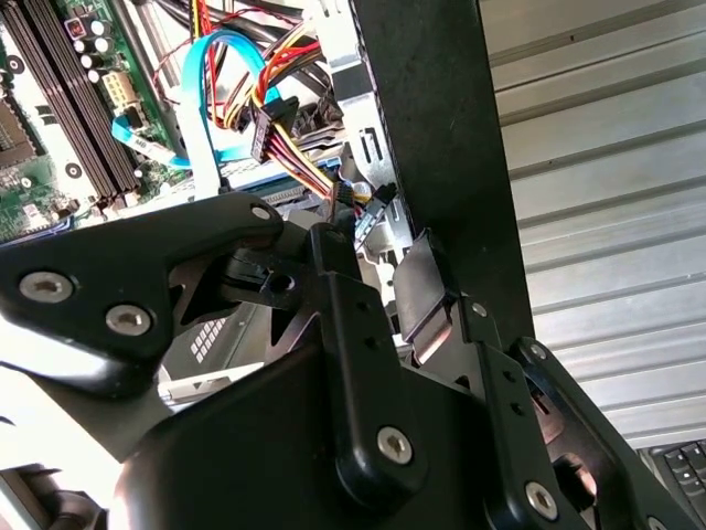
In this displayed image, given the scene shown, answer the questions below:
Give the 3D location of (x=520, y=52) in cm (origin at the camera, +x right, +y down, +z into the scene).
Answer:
(11.1, -13.8, 28.4)

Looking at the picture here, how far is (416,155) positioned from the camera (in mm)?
143

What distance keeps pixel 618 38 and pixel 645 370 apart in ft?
0.91

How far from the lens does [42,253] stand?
2.69 inches

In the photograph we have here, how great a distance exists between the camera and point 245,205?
0.11 meters

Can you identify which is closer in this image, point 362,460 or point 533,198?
point 362,460

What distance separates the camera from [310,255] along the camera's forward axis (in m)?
0.11

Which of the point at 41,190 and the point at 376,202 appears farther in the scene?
the point at 41,190

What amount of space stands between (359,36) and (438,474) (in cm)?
12.2

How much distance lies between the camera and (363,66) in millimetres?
138

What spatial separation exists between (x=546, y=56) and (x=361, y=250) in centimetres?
20.9

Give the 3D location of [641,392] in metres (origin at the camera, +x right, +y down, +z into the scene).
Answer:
(0.263, 0.118, 0.392)

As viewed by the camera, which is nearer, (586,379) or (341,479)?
(341,479)

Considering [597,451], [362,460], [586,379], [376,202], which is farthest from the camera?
[586,379]

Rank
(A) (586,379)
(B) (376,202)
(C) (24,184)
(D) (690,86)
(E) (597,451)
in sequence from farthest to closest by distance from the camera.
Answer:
1. (A) (586,379)
2. (C) (24,184)
3. (D) (690,86)
4. (B) (376,202)
5. (E) (597,451)

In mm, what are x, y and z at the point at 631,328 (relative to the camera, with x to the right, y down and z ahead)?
(236, 55, 365)

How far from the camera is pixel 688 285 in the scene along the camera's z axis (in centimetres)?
34.5

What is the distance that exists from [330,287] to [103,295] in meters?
0.04

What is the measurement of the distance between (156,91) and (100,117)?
1.61 inches

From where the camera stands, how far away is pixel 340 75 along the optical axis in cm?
14.1

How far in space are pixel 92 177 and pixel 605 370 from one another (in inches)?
17.62

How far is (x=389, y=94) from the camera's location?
0.446 feet

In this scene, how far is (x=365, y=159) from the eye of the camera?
0.494 feet
